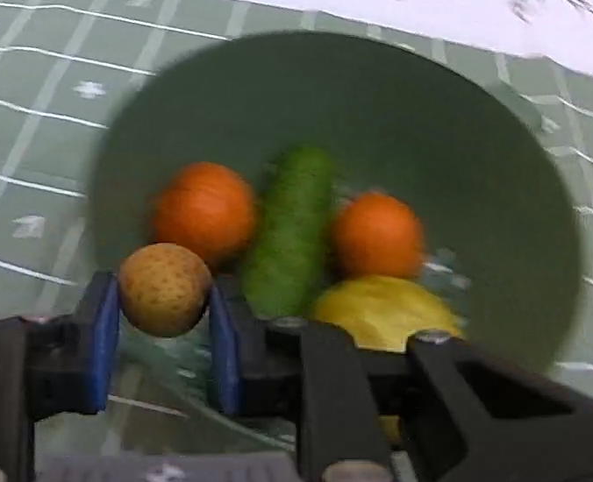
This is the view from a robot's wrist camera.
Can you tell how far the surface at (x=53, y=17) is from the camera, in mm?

I'd say 399 millimeters.

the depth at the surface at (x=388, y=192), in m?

It's about 0.339 meters away.

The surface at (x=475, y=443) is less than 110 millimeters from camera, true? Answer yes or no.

yes

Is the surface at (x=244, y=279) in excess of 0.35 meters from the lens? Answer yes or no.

no

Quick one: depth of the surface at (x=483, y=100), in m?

It's roughly 0.293 meters from the lens.

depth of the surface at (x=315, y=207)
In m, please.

I'd say 0.297 meters.

